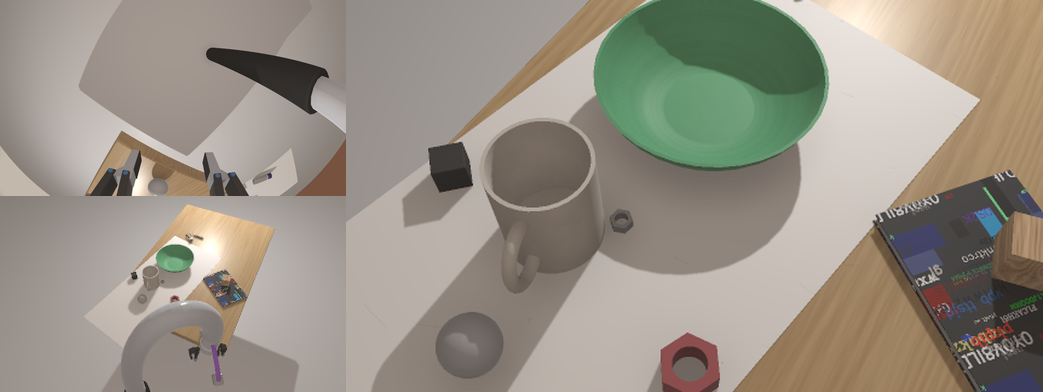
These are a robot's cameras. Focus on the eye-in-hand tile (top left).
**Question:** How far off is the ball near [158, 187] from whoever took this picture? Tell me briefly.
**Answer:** The z-distance from the camera to the ball near [158, 187] is 7.9 inches.

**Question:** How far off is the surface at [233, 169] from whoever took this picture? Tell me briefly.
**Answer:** The z-distance from the camera to the surface at [233, 169] is 50.8 inches.

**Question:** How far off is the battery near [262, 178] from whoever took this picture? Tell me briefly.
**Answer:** The z-distance from the camera to the battery near [262, 178] is 9.2 inches.

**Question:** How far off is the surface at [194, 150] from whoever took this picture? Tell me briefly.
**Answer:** The z-distance from the camera to the surface at [194, 150] is 45.5 inches.

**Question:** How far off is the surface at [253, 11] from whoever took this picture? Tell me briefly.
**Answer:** The z-distance from the camera to the surface at [253, 11] is 28.6 inches.

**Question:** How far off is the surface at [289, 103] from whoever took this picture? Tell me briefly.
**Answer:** The z-distance from the camera to the surface at [289, 103] is 39.1 inches.

